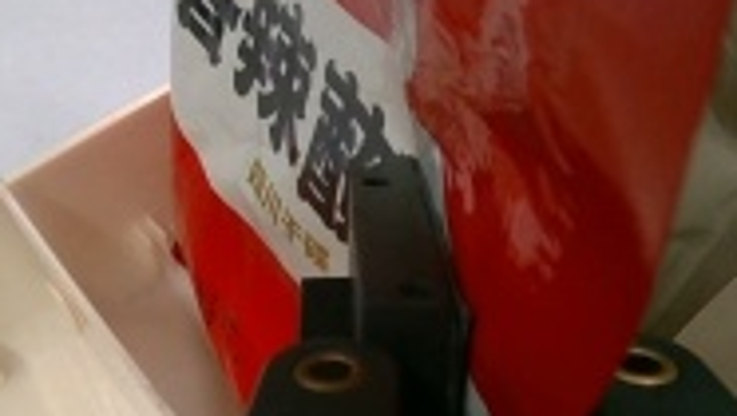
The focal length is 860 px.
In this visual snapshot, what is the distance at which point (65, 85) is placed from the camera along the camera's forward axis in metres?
0.276

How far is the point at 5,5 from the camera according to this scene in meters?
0.299

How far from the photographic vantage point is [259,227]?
153 mm

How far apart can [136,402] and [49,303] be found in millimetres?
33

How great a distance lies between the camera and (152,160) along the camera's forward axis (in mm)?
208

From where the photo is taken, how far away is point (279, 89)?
0.133 m

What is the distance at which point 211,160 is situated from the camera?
16.8 centimetres

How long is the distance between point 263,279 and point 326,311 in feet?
0.217

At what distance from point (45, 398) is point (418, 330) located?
0.160 m

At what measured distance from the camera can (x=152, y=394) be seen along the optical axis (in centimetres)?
20.4

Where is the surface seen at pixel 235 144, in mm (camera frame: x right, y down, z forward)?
(-25, -12, 159)

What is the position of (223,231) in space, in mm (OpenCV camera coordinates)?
(-28, 4, 168)

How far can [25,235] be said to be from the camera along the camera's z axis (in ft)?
0.637

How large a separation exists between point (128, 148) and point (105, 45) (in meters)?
0.100

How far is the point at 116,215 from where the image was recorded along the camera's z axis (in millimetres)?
211

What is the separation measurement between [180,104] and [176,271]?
66 mm

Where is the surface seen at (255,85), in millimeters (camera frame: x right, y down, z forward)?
(-19, -21, 145)
